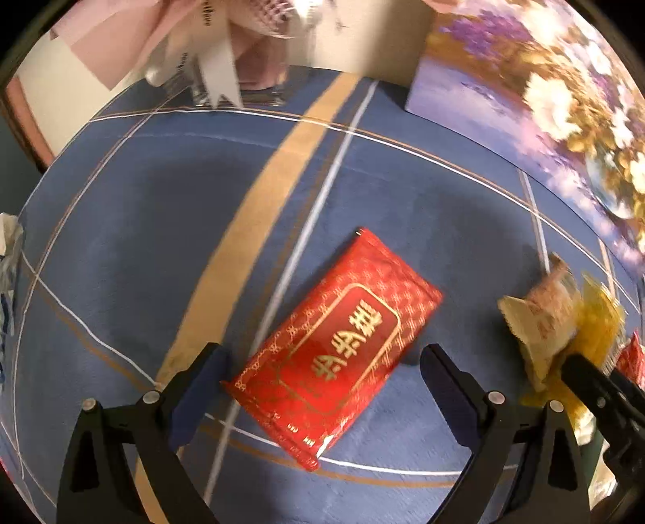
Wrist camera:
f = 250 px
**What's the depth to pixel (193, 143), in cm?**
I'd say 17.0 cm.

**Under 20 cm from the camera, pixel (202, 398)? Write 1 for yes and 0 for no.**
1

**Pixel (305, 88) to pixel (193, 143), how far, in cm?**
roughly 13.9 cm

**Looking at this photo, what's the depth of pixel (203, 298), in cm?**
About 12.2 cm from the camera.

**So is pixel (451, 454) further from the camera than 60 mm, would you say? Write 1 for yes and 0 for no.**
1

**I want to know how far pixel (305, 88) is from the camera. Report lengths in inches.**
8.5 in or so.

